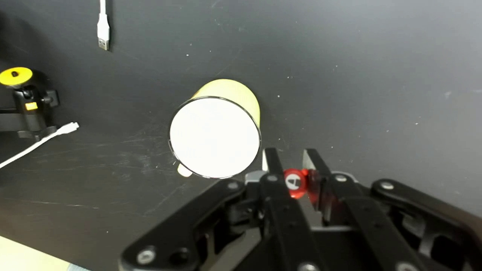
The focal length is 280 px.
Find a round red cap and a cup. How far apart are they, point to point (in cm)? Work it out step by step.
Round red cap: pixel (294, 182), depth ≈ 15.8 cm
Cup: pixel (215, 137), depth ≈ 28.4 cm
Offset across the image ≈ 6.3 cm
Depth offset = 28.4 - 15.8 = 12.6 cm
Total distance = sqrt(offset across the image^2 + depth offset^2) = sqrt(6.3^2 + 12.6^2) = 14.1 cm
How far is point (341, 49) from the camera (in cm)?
31.5
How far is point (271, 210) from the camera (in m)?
0.096
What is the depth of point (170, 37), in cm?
32.9
